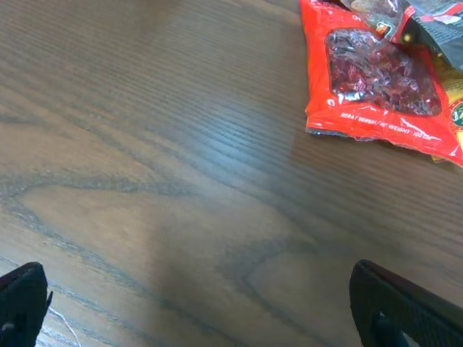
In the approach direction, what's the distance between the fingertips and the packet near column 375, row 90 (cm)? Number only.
14.0
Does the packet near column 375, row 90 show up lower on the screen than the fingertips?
no
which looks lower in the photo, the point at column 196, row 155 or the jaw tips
the jaw tips
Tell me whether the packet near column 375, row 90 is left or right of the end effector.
right
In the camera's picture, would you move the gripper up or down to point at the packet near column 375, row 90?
up
